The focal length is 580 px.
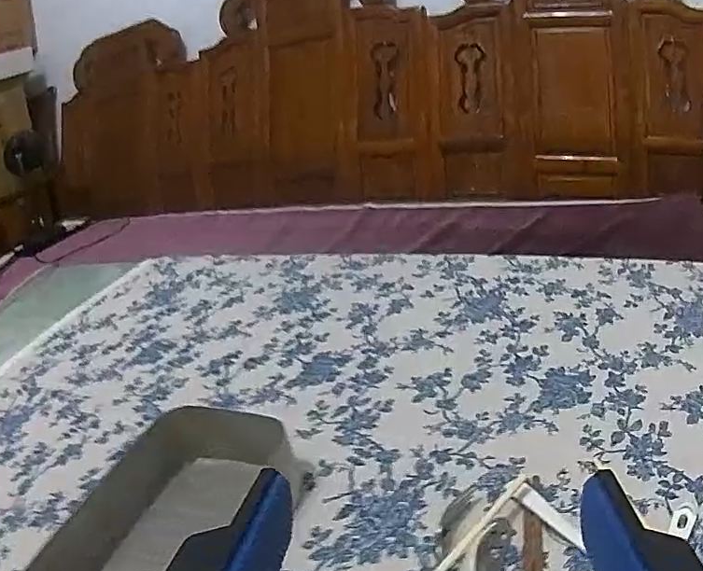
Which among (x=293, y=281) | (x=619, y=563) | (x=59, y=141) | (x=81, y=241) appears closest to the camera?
(x=619, y=563)

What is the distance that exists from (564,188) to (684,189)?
282 mm

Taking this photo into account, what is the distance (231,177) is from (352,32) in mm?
534

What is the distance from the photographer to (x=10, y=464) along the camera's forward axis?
19.31 inches

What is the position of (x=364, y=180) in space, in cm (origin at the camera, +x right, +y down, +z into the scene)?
(3.0, -26.8, 145.9)

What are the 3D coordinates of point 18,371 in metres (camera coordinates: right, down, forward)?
(-0.452, 0.102, 0.675)

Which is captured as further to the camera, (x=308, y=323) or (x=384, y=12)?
(x=384, y=12)

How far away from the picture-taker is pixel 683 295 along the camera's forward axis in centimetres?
56.2

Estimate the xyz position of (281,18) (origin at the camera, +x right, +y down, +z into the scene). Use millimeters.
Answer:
(-213, -741, 1472)

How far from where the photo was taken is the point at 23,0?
183.6 cm

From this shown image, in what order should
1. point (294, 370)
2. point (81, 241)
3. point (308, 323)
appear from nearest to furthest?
point (294, 370) < point (308, 323) < point (81, 241)

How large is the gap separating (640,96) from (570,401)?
99.1cm

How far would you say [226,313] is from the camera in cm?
71.5

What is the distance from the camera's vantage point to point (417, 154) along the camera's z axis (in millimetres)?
1386

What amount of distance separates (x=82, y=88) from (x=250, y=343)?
5.556 ft

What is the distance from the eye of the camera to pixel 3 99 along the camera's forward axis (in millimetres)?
1774

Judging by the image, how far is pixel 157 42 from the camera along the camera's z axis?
1.670 metres

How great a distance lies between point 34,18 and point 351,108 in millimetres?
1516

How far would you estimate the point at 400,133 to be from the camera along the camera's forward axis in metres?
1.399

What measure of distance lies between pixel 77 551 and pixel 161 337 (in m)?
0.367

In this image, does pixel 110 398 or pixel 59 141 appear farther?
pixel 59 141

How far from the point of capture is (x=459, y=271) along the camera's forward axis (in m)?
0.710
